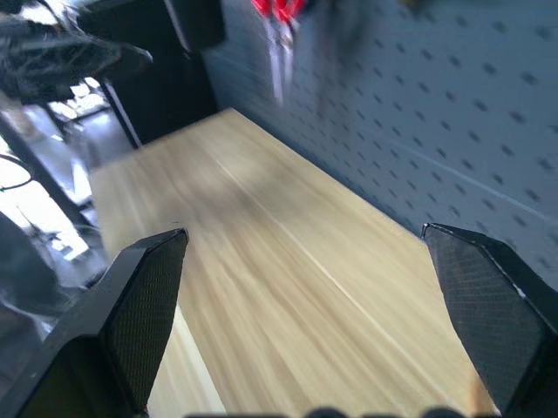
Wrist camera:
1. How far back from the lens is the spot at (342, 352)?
278 mm.
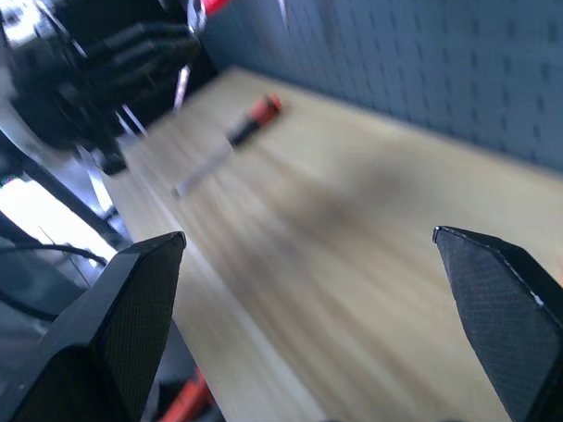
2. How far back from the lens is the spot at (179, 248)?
103 mm.
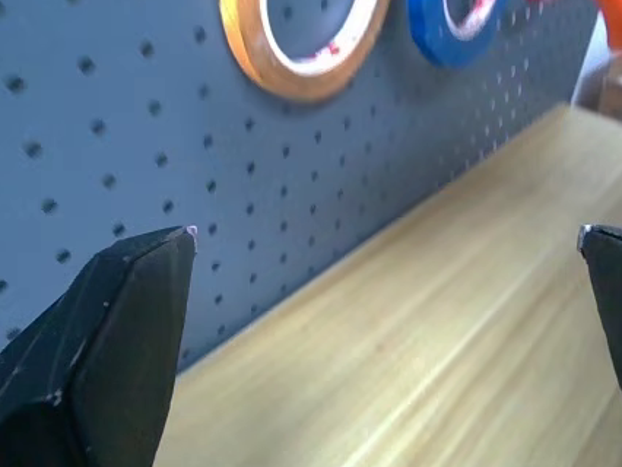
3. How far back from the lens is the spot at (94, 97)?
212 mm.
